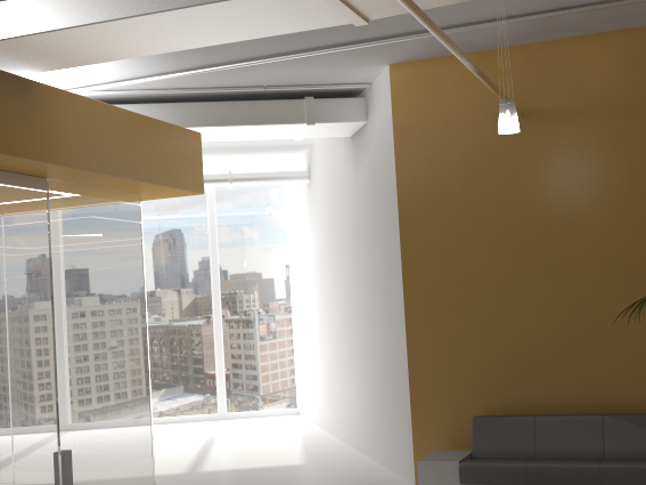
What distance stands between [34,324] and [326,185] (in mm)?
6630

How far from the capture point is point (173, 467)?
12.8 m

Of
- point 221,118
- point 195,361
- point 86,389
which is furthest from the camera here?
point 195,361

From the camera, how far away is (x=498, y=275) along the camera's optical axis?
10497 mm

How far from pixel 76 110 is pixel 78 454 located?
3250mm

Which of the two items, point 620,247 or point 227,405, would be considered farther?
point 227,405

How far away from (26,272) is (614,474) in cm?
552

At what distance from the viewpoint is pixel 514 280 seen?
34.3ft

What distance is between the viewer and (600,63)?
10.3m

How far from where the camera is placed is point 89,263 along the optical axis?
9.96 meters

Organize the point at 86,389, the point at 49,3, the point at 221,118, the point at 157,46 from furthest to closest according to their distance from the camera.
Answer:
the point at 221,118, the point at 86,389, the point at 157,46, the point at 49,3

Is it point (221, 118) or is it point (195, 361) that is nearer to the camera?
point (221, 118)

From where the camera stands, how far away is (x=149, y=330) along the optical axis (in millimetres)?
18269

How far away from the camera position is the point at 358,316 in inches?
517

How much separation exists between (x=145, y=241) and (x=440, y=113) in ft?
29.3

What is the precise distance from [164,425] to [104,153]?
375 inches

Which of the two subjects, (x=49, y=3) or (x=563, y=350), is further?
(x=563, y=350)

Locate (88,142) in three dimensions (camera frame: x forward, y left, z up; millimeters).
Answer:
(9206, 2158, 922)

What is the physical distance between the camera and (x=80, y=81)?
10.8m

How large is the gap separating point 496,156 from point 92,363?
461 cm

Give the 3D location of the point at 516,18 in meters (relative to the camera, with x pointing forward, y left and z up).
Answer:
(9.43, -1.77, 2.05)

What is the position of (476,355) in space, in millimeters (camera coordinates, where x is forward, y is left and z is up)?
(10544, -1588, -1169)

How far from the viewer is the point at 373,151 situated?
39.0 ft
